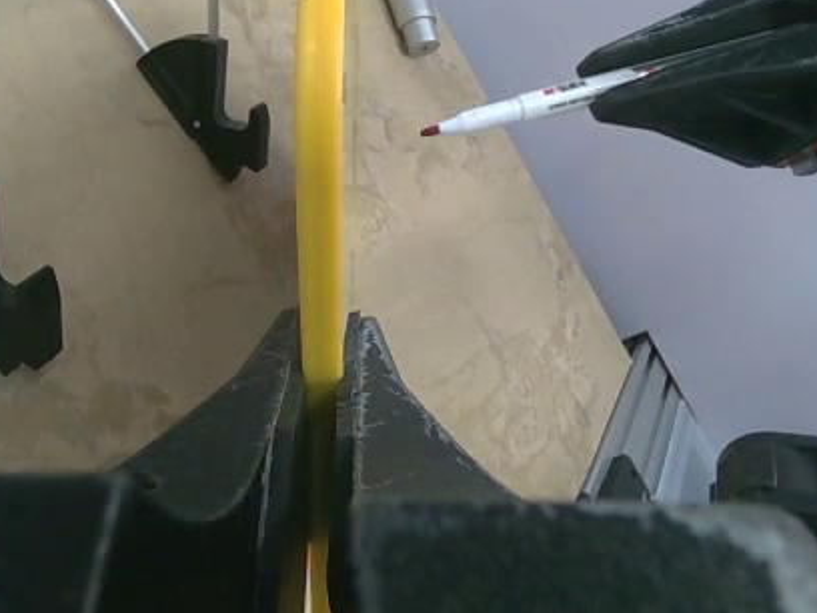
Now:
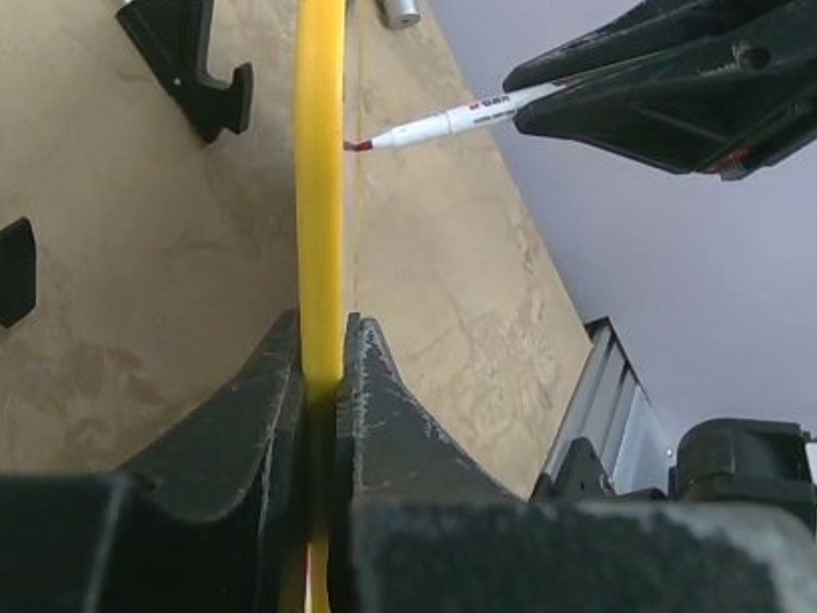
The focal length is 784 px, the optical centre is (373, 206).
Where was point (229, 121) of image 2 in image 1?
[248, 159]
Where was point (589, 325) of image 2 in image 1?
[628, 341]
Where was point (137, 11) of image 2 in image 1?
[155, 59]
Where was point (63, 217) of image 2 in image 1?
[89, 261]
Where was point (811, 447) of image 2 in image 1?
out of view
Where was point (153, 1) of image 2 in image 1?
[170, 49]
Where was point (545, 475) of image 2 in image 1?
[585, 494]
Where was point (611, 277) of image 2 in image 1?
[648, 291]
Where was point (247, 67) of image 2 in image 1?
[262, 106]
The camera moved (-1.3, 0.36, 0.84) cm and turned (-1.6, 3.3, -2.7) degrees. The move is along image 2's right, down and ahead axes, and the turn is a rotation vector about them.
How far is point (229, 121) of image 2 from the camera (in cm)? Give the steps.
Same point in image 1: (248, 159)
Lens distortion: small
With the camera's turn undone = (248, 159) rotated by (1.6, -3.3, 2.7) degrees = (204, 129)
Parallax in x = 204 - 229 = -25 px
Pixels from centre = 204 - 373 = -169 px
Depth = (focal length * move right - pixels from centre * move ahead) / parallax = (784 * (-1.3) - (-169) * 0.84) / (-25) = (-1019.2 - (-141.96)) / (-25) = -877.24 / (-25) = 35.1 cm
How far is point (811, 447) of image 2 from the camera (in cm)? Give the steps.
Same point in image 1: out of view, so can't triangulate
Estimated depth ~ 42.6 cm
